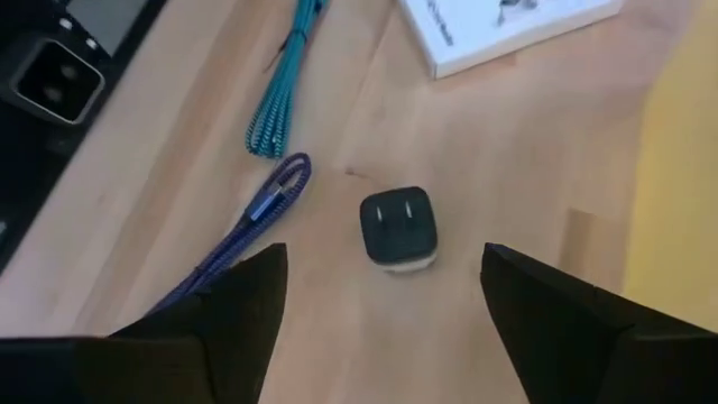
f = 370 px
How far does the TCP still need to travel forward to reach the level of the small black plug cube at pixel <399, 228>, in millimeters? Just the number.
49
